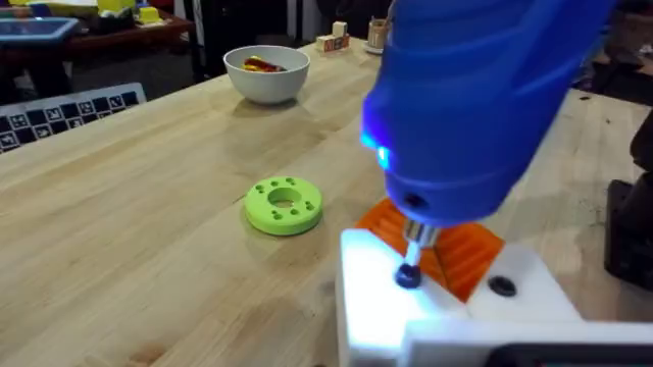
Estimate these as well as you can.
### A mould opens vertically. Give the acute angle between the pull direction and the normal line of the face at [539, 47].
86 degrees.

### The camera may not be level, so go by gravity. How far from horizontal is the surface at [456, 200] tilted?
79 degrees.

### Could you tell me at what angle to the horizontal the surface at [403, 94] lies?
76 degrees.

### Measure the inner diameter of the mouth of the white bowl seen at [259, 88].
0.142 m.

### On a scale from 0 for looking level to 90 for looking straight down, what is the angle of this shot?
36 degrees.

